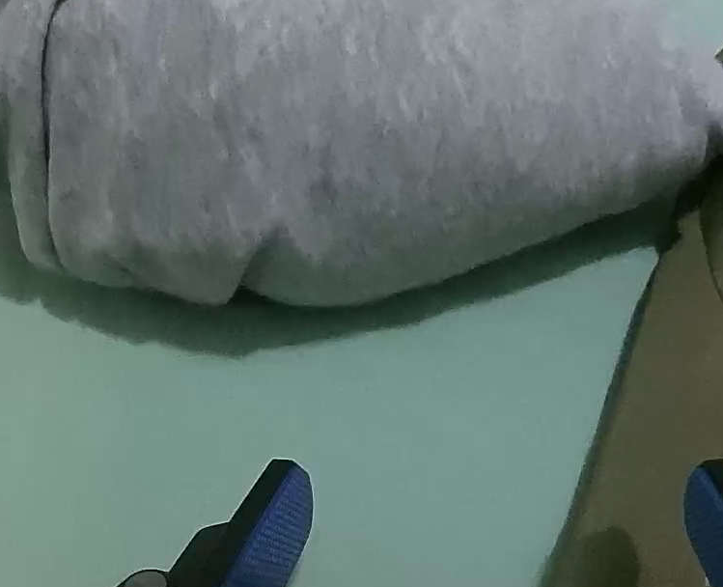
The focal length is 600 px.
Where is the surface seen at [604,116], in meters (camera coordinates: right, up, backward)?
(0.071, 0.054, -0.162)

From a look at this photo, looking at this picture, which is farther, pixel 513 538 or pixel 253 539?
pixel 513 538

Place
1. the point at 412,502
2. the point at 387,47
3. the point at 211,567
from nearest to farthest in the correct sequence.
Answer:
the point at 211,567 < the point at 387,47 < the point at 412,502

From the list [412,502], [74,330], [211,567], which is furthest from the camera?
[74,330]

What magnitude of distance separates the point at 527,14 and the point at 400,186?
6.3cm

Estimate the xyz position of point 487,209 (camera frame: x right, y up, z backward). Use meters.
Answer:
(0.036, 0.024, -0.168)

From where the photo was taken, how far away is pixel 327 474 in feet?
0.577

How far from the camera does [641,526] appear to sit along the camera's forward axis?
13.7cm

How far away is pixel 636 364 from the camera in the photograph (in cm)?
17.8

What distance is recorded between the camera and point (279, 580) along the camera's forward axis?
0.096 meters

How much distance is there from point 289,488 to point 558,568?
0.099 metres

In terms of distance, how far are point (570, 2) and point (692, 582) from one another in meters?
0.170

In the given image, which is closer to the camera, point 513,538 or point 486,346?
point 513,538

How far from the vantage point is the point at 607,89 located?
6.32 inches

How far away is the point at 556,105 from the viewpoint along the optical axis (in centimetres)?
15.7

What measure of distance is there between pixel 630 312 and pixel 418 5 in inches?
5.54

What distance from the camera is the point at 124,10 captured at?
0.135m

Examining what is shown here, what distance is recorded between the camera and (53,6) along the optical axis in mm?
133

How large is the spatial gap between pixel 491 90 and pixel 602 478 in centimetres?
11.4

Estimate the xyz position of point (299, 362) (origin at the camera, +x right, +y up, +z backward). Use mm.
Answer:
(-21, -23, -198)

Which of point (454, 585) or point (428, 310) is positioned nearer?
point (454, 585)

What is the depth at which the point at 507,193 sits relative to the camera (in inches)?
6.53

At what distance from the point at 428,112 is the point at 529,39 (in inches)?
1.53
